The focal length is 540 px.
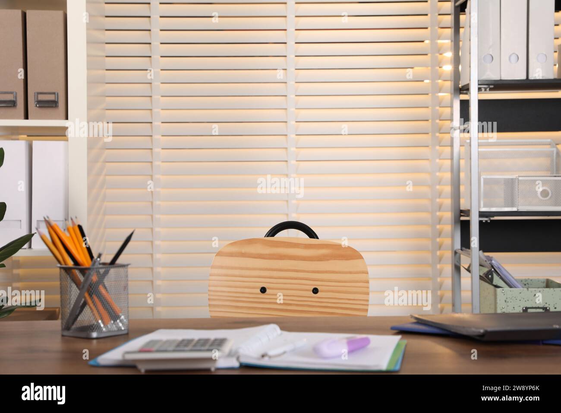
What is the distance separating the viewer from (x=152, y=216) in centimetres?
247

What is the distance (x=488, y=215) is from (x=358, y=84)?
2.82 ft

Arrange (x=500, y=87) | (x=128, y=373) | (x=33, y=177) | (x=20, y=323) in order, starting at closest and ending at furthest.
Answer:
(x=128, y=373) → (x=20, y=323) → (x=33, y=177) → (x=500, y=87)

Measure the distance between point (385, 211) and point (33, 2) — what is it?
167 cm

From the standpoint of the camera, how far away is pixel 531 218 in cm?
243

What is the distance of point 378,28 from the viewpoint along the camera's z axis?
8.14 feet

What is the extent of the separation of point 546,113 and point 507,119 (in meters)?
0.17

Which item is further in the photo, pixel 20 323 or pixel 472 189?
pixel 472 189

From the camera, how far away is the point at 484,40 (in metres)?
2.09

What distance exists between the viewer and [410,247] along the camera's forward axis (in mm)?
2475

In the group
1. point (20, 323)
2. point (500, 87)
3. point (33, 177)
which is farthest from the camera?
point (500, 87)

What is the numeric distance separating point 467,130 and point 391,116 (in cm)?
34

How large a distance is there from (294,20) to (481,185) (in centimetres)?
110

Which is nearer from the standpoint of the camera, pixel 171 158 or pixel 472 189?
pixel 472 189

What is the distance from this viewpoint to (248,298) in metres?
1.33

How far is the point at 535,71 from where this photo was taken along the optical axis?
2.08 metres

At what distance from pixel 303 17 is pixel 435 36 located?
0.61 m

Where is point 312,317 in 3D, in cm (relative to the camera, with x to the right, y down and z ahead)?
(6, 22, 107)

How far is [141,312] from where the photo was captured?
2.46m

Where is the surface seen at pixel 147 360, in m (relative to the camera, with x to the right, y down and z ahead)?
(-0.16, 0.18, 0.65)

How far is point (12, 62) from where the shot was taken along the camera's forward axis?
179 centimetres

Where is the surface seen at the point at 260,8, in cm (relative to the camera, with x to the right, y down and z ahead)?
(-9, -90, 246)
